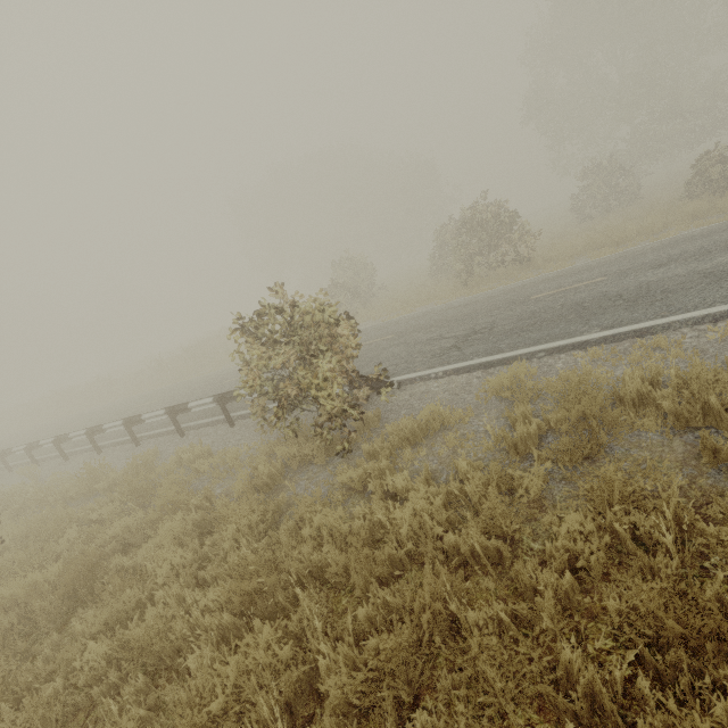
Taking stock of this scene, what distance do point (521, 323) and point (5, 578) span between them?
35.2ft

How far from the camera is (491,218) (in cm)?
1583

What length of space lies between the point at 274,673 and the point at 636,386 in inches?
185

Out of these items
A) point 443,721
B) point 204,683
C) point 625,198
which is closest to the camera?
point 443,721

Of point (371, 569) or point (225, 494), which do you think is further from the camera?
point (225, 494)

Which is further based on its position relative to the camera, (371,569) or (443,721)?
(371,569)

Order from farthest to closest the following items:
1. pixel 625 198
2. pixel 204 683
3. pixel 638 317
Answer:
pixel 625 198
pixel 638 317
pixel 204 683

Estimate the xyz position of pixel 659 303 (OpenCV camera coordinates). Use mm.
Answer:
(5426, -1119, 6691)

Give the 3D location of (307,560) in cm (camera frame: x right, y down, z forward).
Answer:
(-61, 211, 392)

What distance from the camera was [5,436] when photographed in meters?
27.0

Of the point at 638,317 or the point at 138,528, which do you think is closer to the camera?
the point at 138,528

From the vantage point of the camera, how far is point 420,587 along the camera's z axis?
11.3 ft

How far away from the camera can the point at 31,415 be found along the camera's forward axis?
33.0 metres

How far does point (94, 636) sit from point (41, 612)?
123 cm

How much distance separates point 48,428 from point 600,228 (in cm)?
3184

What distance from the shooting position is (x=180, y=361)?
24281 mm

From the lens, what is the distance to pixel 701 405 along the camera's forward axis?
375 centimetres

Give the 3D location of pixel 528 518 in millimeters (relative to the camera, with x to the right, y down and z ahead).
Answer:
(1670, 1566, 3697)

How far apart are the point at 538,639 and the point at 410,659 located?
3.24 feet

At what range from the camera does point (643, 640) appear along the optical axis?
7.63 ft

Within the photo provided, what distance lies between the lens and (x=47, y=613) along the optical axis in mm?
4746
